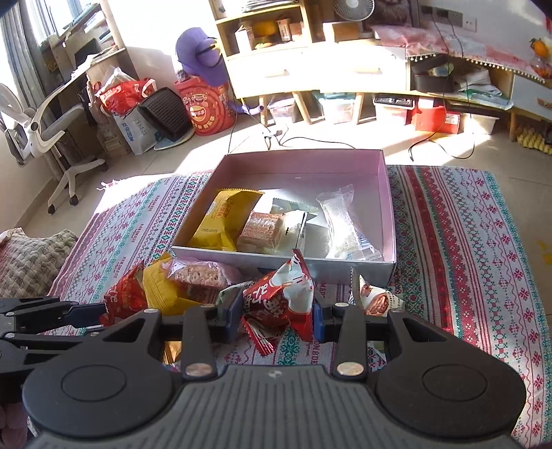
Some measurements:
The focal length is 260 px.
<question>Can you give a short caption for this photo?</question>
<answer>A robot gripper picks up a snack packet beside an open box on a striped, patterned cloth.</answer>
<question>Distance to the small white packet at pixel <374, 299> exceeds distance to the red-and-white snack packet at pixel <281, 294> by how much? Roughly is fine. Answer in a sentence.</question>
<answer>Along the optical axis, the small white packet at pixel <374, 299> lies beyond the red-and-white snack packet at pixel <281, 294> by 7 centimeters.</answer>
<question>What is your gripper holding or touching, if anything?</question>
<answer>A shiny red-and-white packet is between my gripper's fingers.</answer>
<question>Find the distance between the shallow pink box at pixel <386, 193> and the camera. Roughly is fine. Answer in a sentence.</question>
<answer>Along the camera's viewing axis, the shallow pink box at pixel <386, 193> is 29 centimeters out.</answer>
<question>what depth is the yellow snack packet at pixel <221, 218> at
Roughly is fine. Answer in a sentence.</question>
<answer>Measured from the camera, the yellow snack packet at pixel <221, 218> is 30 centimeters away.</answer>
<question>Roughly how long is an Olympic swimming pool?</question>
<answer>50 metres</answer>
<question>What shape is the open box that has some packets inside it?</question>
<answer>Rectangular</answer>
